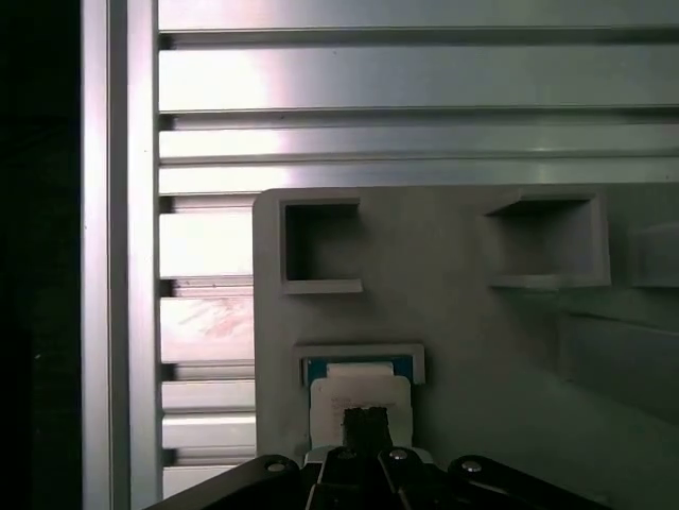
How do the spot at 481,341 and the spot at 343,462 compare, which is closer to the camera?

The spot at 343,462 is the nearer one.

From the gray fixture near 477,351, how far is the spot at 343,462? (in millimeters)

The distance is about 105 mm.

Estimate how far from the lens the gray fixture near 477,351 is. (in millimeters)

That's 194 mm.

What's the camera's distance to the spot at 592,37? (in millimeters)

Looks like 206 mm.

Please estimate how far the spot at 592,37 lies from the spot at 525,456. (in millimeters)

Straight line: 206 mm.

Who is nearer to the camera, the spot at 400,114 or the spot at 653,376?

The spot at 653,376 is closer to the camera.

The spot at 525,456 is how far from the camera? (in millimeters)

Estimated at 193 mm.

